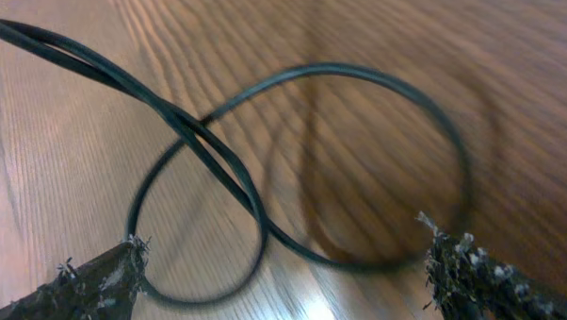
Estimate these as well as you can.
The estimated depth of point <491, 64> from the camera is thirteen centimetres.
The depth gap between point <420, 311> and the farther point <137, 311> is six centimetres.
The distance between the camera and point <513, 197> comes out to twelve centimetres.
For point <130, 152> versus point <119, 38>, closer to the camera is point <130, 152>.
From the lens, point <30, 253> is about twenty-four centimetres away.
The direct distance between point <130, 152> and point <491, 64> works out to twenty-two centimetres.
